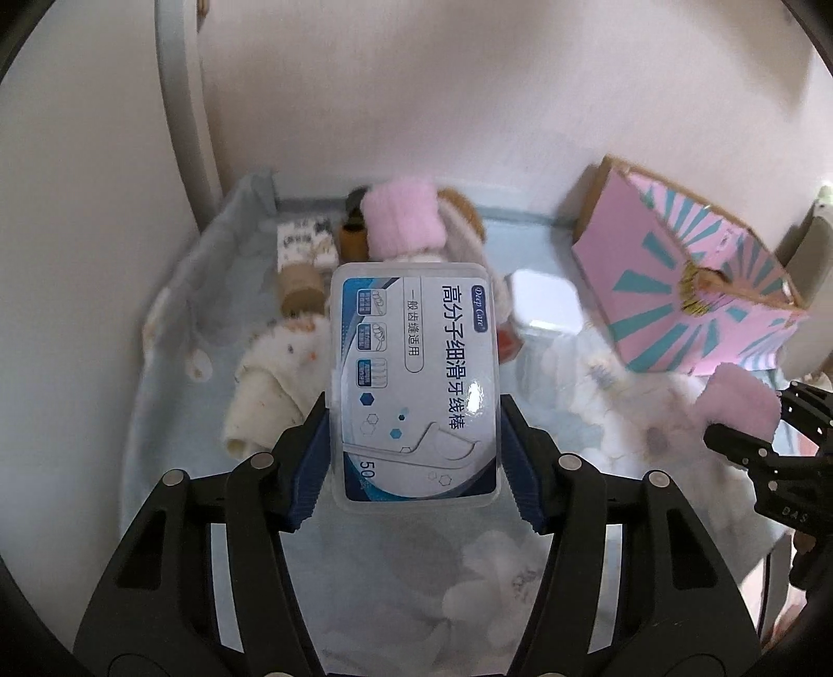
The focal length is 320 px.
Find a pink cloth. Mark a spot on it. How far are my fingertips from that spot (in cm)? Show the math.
Where the fingertips would meet: at (416, 423), depth ≈ 13.1 cm
Pink cloth: at (400, 215), depth ≈ 24.0 cm
Ahead = object depth − fingertip depth = 24.0 − 13.1 = 10.9 cm
Right of the fingertips ≈ -1.3 cm
Down from the fingertips ≈ -13.7 cm
Distance = √(ahead² + right² + down²) = √(10.9² + (-1.3)² + (-13.7)²) = 17.6 cm
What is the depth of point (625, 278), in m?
0.238
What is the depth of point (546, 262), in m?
0.303
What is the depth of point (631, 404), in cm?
21.2
